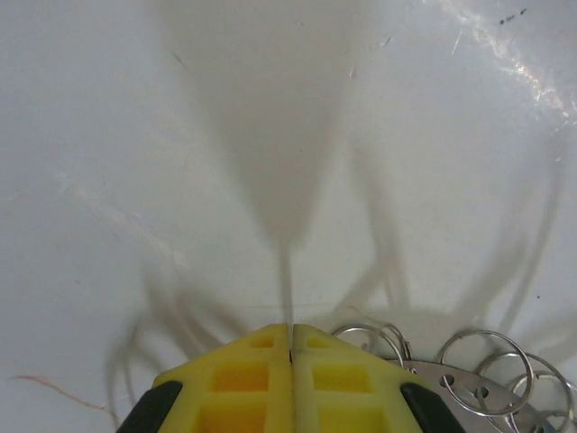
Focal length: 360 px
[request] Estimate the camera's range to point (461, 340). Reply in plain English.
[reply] The distance from the camera to point (461, 340) is 10.5 centimetres.
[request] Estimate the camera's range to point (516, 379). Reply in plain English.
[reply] The distance from the camera to point (516, 379) is 10.8 centimetres.
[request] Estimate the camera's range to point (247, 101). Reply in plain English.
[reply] The distance from the camera to point (247, 101) is 9.0 centimetres.
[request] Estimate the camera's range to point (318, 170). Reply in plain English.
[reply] The distance from the camera to point (318, 170) is 9.4 centimetres.
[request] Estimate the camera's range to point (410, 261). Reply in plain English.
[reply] The distance from the camera to point (410, 261) is 10.0 centimetres.
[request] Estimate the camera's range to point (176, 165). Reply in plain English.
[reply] The distance from the camera to point (176, 165) is 9.3 centimetres.
